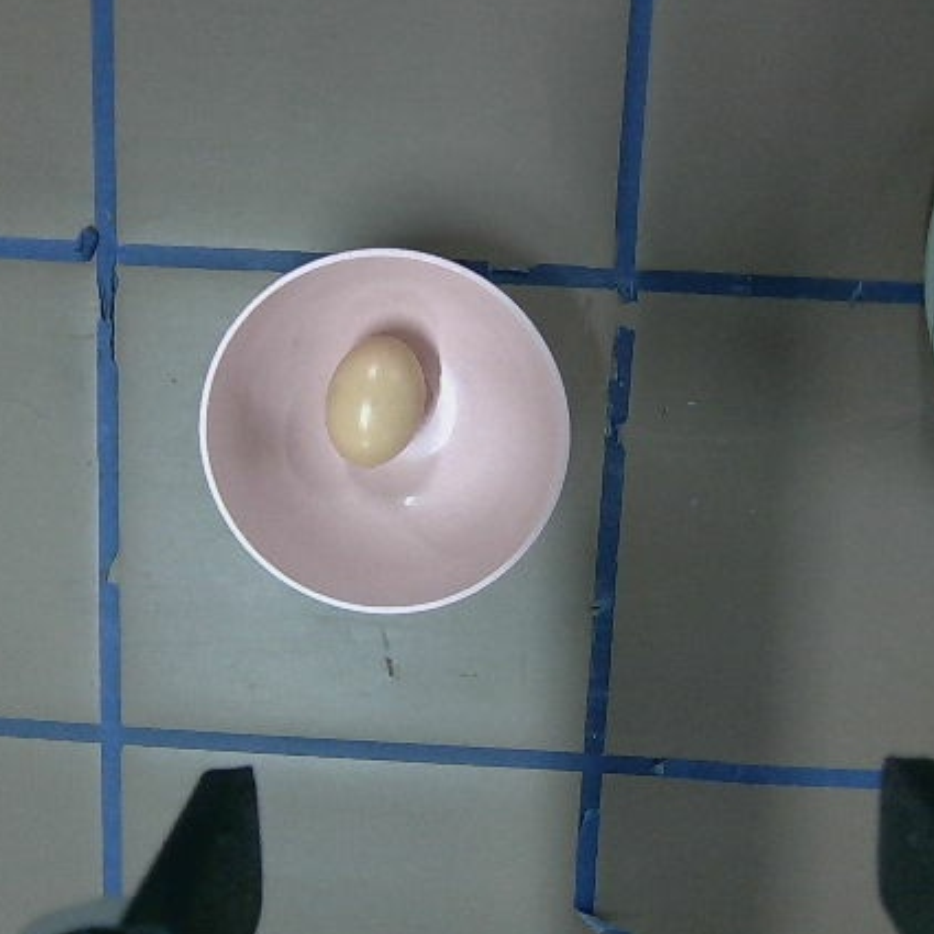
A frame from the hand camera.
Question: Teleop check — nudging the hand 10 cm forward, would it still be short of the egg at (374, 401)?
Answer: Yes.

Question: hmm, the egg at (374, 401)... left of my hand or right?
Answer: Left.

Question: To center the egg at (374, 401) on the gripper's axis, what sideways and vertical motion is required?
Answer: Left 6.0 cm, then up 3.7 cm.

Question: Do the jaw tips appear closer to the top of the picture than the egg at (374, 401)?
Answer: No.

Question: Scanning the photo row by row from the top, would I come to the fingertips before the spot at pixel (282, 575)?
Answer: No.

